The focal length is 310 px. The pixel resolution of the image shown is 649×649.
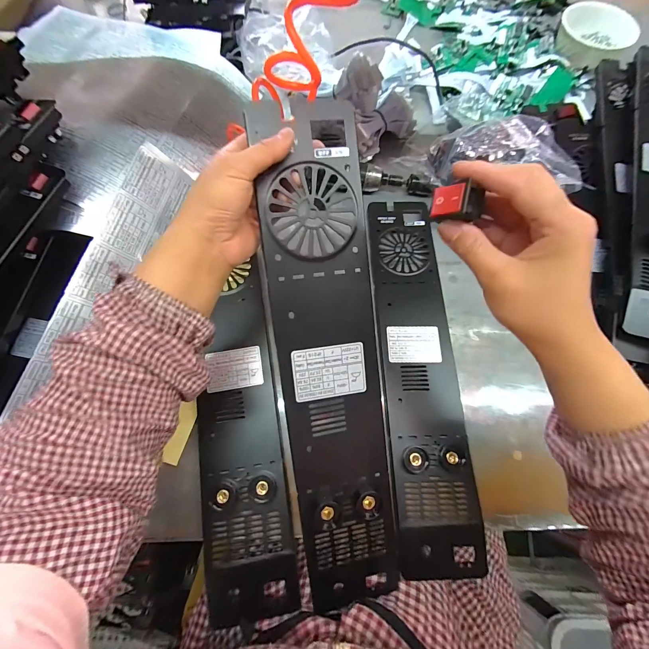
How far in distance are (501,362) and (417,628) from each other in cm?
31.4

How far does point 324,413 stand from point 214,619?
0.247 meters

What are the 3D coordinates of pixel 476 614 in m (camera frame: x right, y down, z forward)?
(0.204, 0.388, 0.411)

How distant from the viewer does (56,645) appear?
164 millimetres

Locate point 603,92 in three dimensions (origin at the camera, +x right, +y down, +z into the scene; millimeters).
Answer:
(446, -372, 491)

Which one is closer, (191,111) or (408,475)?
(408,475)

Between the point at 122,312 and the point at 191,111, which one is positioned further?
the point at 191,111

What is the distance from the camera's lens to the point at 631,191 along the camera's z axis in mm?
417

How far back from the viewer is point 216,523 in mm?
339

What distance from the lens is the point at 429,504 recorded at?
0.353 m

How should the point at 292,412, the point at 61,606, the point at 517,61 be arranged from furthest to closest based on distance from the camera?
the point at 517,61 → the point at 292,412 → the point at 61,606

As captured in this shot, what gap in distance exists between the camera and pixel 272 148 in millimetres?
245

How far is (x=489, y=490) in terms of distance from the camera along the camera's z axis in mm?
376

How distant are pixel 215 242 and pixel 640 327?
1.556 ft

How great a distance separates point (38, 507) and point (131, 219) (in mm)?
332

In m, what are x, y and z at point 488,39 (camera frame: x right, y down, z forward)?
(0.320, -0.558, 0.601)

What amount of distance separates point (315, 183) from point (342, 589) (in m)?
0.413

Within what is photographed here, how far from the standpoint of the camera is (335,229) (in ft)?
0.918

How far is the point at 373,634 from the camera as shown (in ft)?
0.985

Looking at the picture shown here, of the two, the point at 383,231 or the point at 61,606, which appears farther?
the point at 383,231

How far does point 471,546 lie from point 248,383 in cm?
31.5

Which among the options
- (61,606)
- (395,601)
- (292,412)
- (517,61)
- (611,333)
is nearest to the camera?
(61,606)

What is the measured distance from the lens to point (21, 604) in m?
0.164
